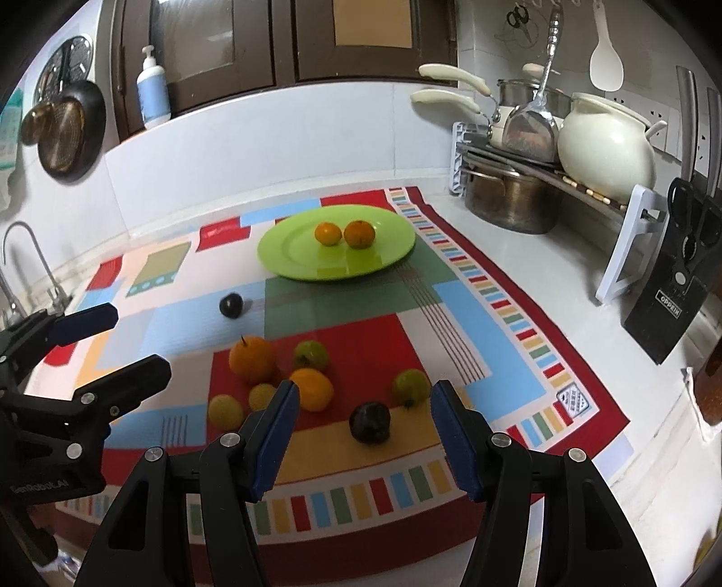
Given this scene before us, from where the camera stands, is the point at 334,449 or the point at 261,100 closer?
the point at 334,449

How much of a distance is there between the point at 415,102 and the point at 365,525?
618 mm

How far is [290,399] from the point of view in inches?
4.21

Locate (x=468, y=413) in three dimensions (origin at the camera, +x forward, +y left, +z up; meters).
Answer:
(0.089, -0.036, -0.037)

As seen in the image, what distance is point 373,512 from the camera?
0.464 ft

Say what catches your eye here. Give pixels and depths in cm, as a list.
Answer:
- green fruit [411,387]: 19.0 cm
- dark plum [370,422]: 16.9 cm

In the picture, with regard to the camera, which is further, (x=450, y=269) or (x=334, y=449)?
(x=450, y=269)

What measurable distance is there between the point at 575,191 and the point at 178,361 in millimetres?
503

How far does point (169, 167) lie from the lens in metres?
0.38

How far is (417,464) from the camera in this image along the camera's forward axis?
0.17 meters

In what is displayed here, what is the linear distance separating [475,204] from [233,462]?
0.52 m

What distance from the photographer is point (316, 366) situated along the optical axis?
0.697ft

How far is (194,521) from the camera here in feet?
0.41

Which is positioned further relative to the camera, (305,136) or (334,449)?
(305,136)

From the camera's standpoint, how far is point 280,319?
0.918 feet

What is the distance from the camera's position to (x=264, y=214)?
475mm

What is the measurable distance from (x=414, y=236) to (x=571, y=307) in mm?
228

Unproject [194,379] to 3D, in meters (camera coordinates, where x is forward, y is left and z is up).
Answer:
(0.221, 0.161, -0.065)
